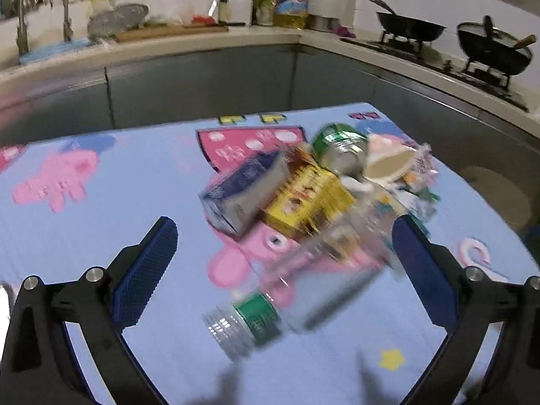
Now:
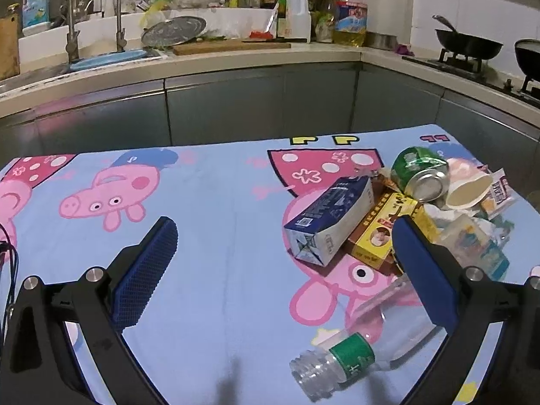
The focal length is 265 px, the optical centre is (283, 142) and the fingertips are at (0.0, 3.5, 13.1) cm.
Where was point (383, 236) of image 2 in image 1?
[295, 206]
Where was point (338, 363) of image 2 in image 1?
[244, 321]
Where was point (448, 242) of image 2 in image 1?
[361, 212]
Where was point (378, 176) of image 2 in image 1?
[295, 151]
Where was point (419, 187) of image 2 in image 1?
[334, 161]
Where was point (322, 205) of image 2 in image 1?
[234, 177]
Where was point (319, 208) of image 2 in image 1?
[230, 180]
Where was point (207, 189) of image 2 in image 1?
[140, 169]
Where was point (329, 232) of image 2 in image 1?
[239, 202]
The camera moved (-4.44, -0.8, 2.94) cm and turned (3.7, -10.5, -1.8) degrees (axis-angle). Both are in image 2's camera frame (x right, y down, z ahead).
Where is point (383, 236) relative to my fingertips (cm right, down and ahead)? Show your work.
Match in image 1: (295, 206)
Lens distortion: too large to triangulate
Depth by eye: about 27.0 cm
Right of the camera: about 11.2 cm
Down from the camera: about 10.5 cm
Offset = (right, down, depth) - fingertips = (11.2, 10.5, 27.0) - (0.0, 3.5, 13.1) = (11.2, 7.0, 13.9) cm
Between the fingers? no
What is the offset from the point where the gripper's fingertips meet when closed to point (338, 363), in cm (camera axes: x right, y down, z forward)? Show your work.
Match in image 1: (244, 321)
Lens distortion: too large to triangulate
Depth by eye: about 13.5 cm
Right of the camera: about 3.9 cm
Down from the camera: about 15.6 cm
Offset = (right, down, depth) - fingertips = (3.9, 15.6, 13.5) - (0.0, 3.5, 13.1) = (3.9, 12.1, 0.4) cm
Between the fingers? no
